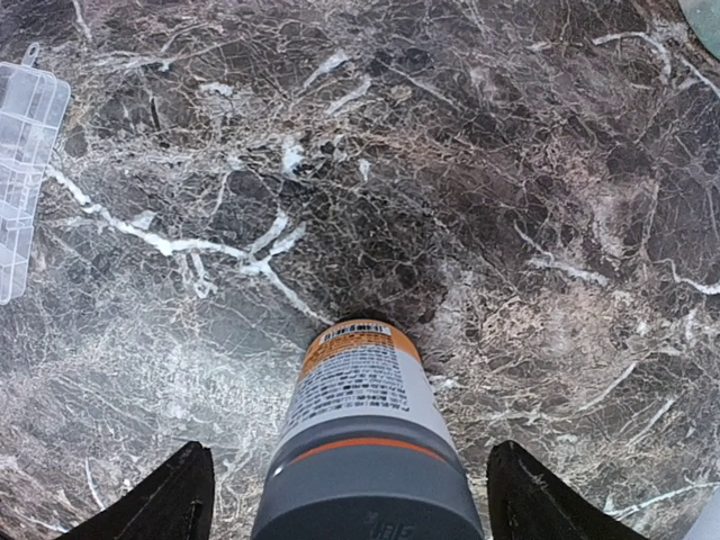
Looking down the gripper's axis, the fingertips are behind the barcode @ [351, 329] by 6.2 centimetres.
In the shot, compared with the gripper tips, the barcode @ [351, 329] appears higher.
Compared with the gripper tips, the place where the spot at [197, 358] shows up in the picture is higher.
